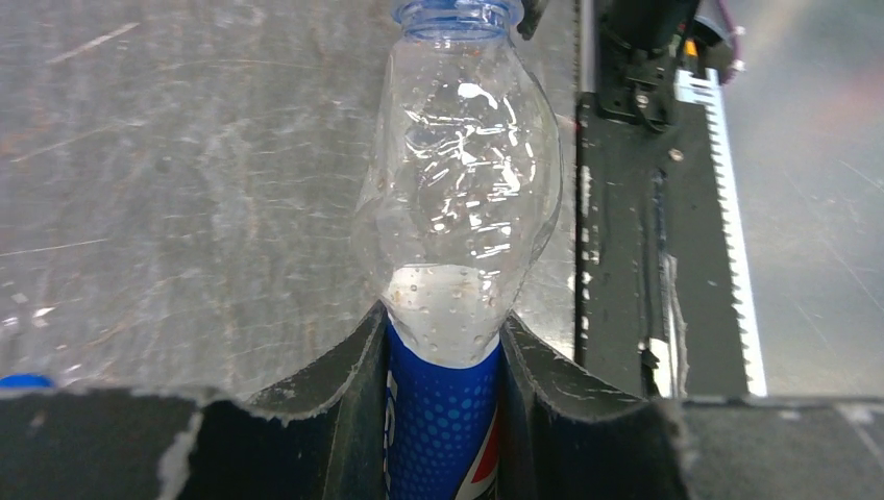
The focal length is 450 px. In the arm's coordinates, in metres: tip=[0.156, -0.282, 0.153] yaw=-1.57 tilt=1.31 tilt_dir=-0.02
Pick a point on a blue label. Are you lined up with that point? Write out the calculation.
Blue label: pixel (443, 417)
Where the gripper would land if lowered straight down: (443, 307)
Gap right in the image ≈ -0.003 m
Gap up in the image ≈ -0.037 m
Image right, in the arm's axes = (cos(yaw), sin(yaw)) = (cos(-1.57), sin(-1.57)) = (0.001, -1.000)
Image up, in the arm's axes = (-sin(yaw), cos(yaw)) = (1.000, 0.001)
Move = gap right × image right + gap up × image up = -0.003 × (0.001, -1.000) + (-0.037) × (1.000, 0.001) = (-0.037, 0.003) m
New position = tip + move = (0.156, -0.282) + (-0.037, 0.003) = (0.119, -0.279) m
Length of the move = √((-0.037)² + 0.003²) = 0.037 m
Lined up (within 0.02 m)? 0.037 ≥ 0.02, so no
